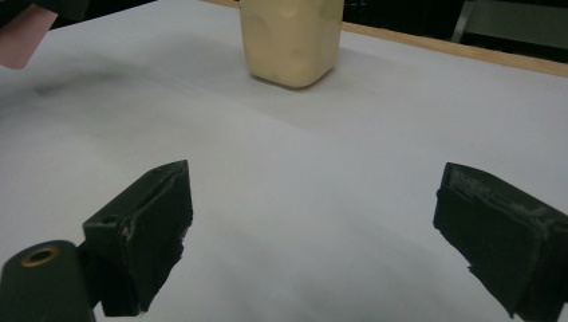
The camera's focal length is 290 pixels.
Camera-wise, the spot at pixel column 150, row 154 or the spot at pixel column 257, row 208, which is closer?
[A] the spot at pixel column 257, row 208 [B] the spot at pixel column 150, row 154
A
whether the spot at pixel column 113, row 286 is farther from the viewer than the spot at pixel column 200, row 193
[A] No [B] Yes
A
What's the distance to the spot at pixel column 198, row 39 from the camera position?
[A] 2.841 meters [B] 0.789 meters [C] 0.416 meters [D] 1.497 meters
C
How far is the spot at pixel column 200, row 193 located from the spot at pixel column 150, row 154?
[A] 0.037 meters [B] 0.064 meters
B
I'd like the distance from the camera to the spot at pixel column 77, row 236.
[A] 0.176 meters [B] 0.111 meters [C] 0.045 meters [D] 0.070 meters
A
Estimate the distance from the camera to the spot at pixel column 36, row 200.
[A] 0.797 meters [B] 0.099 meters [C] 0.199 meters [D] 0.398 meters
C
